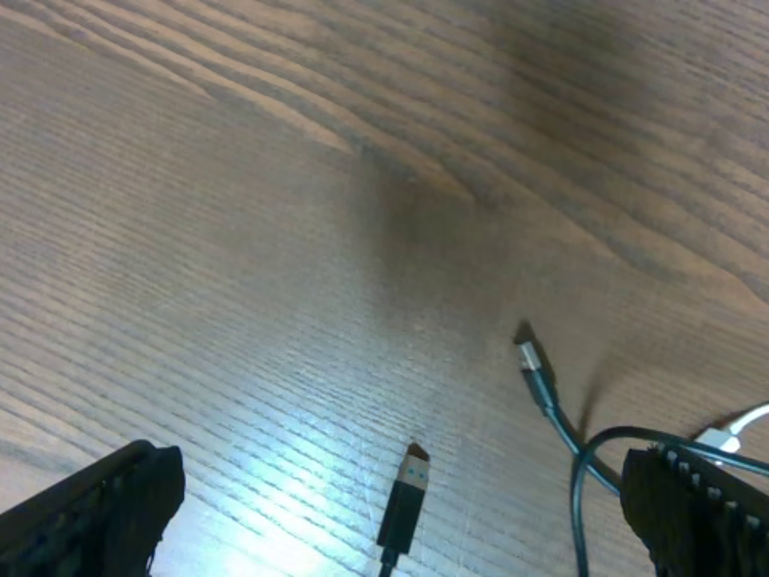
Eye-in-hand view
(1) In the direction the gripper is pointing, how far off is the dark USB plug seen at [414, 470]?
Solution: 10.9cm forward.
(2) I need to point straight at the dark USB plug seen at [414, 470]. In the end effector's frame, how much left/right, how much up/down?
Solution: 0.4cm right / 10.9cm down.
